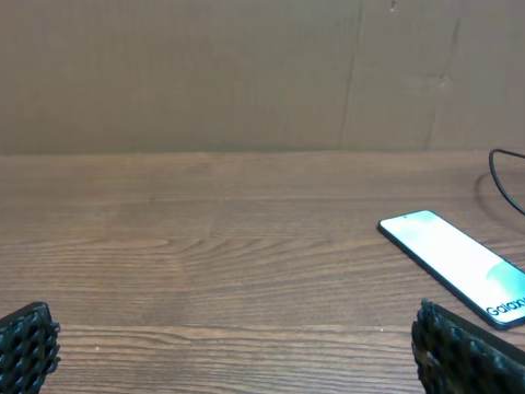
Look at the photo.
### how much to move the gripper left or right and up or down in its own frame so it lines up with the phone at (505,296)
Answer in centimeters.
24.5 centimeters to the right, 14.1 centimeters down

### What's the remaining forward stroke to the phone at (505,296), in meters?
~0.169 meters

